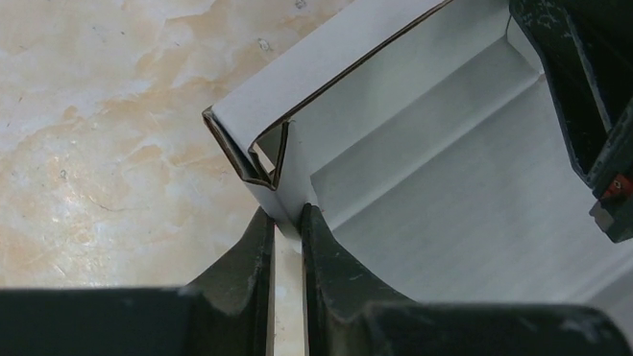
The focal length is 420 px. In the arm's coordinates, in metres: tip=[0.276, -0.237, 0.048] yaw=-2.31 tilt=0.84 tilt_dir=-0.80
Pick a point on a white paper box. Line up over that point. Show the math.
White paper box: pixel (395, 115)
Spot straight below the gripper: (290, 216)
Offset right in the picture ≈ 0.047 m
Offset up in the picture ≈ 0.039 m
Picture right, in the arm's axes = (cos(yaw), sin(yaw)) = (cos(-2.31), sin(-2.31)) = (-0.674, -0.739)
Picture up, in the arm's axes = (-sin(yaw), cos(yaw)) = (0.739, -0.674)
Move = offset right × picture right + offset up × picture up = 0.047 × (-0.674, -0.739) + 0.039 × (0.739, -0.674) = (-0.003, -0.061) m
New position = tip + move = (0.276, -0.237) + (-0.003, -0.061) = (0.273, -0.298) m
Distance to move = √((-0.003)² + (-0.061)²) = 0.061 m
Lined up to begin with (within 0.02 m)? 0.061 ≥ 0.02, so no
